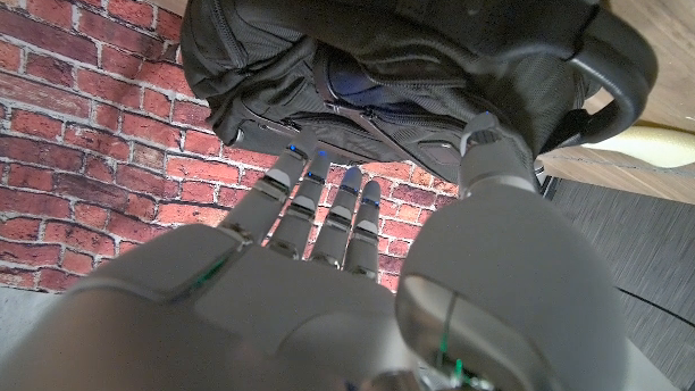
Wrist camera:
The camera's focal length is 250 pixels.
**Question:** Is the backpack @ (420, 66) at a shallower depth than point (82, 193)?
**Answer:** yes

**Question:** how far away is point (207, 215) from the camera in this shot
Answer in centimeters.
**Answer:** 81.9 centimeters

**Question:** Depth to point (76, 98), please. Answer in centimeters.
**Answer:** 72.6 centimeters

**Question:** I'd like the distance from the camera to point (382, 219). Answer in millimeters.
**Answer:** 976 millimeters

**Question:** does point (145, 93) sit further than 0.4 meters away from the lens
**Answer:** yes

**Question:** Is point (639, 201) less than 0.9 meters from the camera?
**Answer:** no

